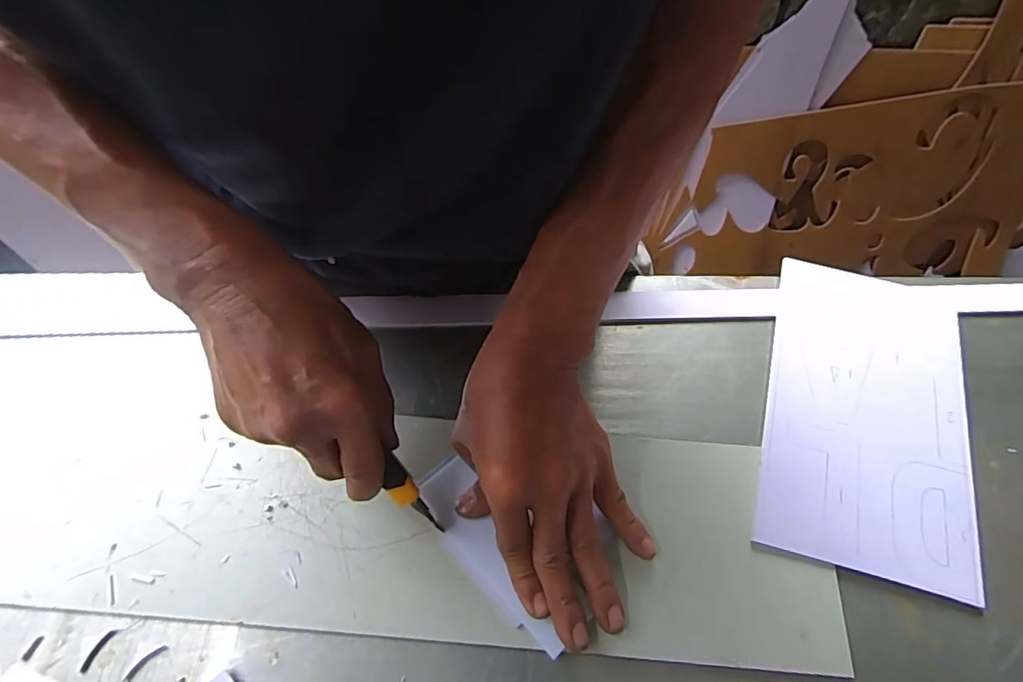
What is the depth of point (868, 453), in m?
0.379
